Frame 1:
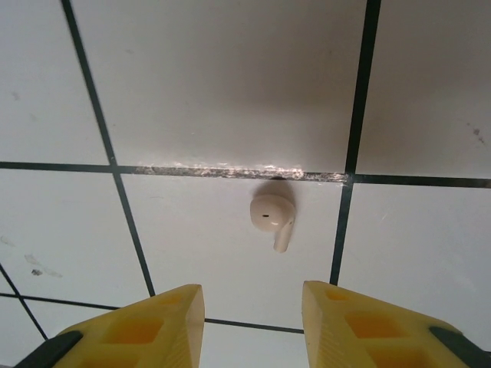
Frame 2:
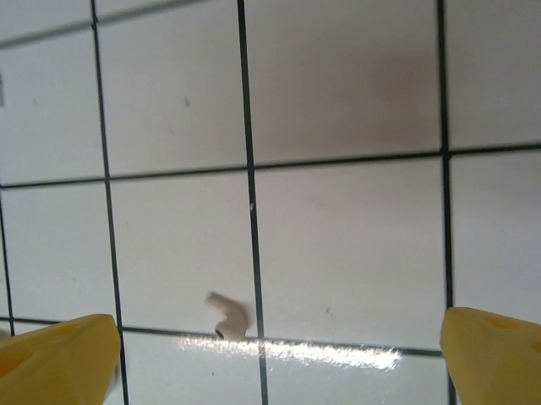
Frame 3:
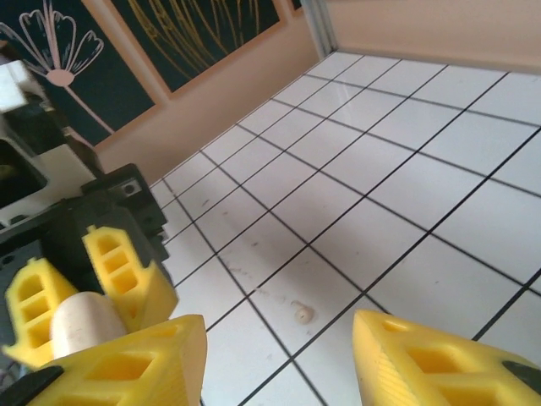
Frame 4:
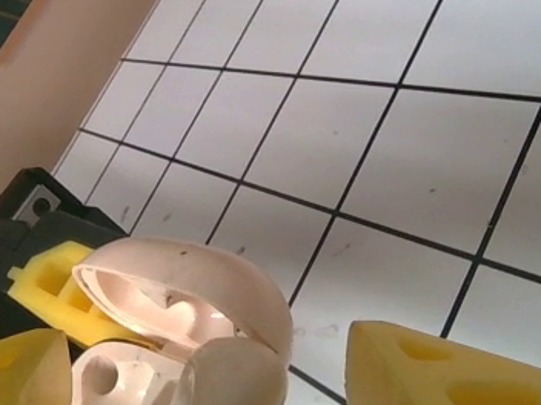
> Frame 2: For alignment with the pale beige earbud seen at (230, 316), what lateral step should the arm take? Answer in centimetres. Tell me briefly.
2.6 centimetres left, roughly.
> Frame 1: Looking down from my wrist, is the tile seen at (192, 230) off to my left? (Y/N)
Y
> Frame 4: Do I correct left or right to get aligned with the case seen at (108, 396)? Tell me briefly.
Should be left.
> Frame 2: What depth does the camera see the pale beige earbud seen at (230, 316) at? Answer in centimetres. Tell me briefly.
Roughly 19.7 centimetres.
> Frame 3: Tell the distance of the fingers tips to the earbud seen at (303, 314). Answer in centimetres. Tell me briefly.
Roughly 27.4 centimetres.
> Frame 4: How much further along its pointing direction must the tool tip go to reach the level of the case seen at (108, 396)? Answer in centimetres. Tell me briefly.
Something like 1.6 centimetres.
